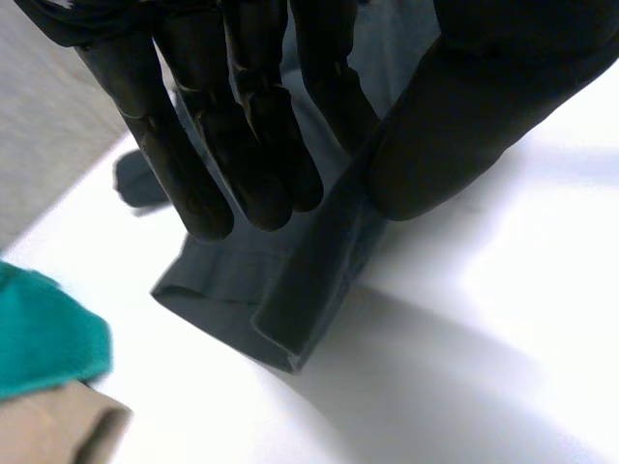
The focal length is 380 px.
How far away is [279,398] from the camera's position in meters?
0.22

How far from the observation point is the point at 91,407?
0.25 metres

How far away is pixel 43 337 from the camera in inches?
11.19

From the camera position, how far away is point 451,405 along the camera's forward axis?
0.607 feet

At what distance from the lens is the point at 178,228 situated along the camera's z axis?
1.221ft

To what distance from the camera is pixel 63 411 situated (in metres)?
0.25

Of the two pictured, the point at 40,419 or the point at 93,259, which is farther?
the point at 93,259

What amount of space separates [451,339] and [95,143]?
694 mm

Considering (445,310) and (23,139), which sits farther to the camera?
(23,139)

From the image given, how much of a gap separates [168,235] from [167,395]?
0.17m

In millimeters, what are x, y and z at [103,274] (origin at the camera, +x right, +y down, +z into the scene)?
(-211, 39, 383)

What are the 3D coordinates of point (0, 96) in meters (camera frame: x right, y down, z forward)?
(-0.473, -0.213, 0.575)

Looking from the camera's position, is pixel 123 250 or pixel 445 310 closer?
pixel 445 310

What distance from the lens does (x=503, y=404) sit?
0.18 meters

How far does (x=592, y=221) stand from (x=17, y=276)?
42.2 centimetres

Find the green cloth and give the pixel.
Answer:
(39,330)

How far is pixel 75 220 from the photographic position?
53.3 cm

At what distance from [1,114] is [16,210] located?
150 millimetres
